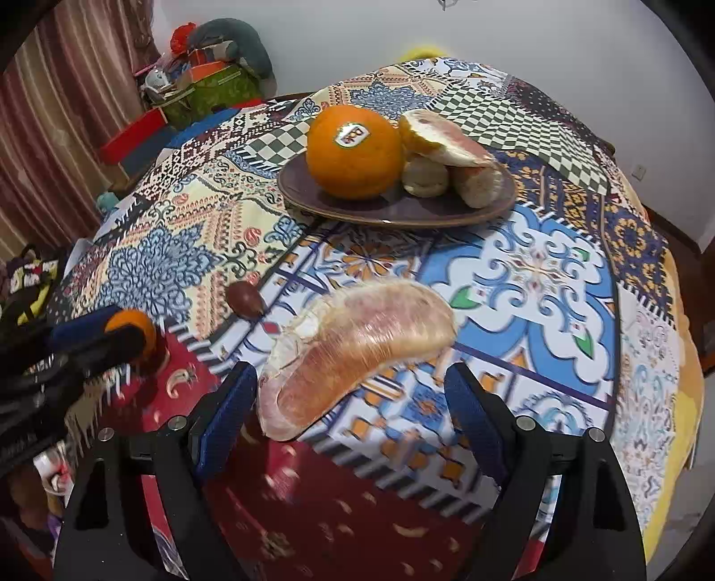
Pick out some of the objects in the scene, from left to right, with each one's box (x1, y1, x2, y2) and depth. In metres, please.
1. green box: [160, 87, 196, 131]; 1.062 m
2. green box: [187, 64, 261, 121]; 1.083 m
3. peeled pomelo segment: [258, 278, 456, 441]; 0.120 m
4. dark purple plate: [278, 153, 517, 229]; 0.182 m
5. peeled pomelo segment: [399, 109, 496, 167]; 0.142 m
6. peeled pomelo segment: [402, 154, 449, 198]; 0.176 m
7. peeled pomelo segment: [449, 166, 503, 209]; 0.156 m

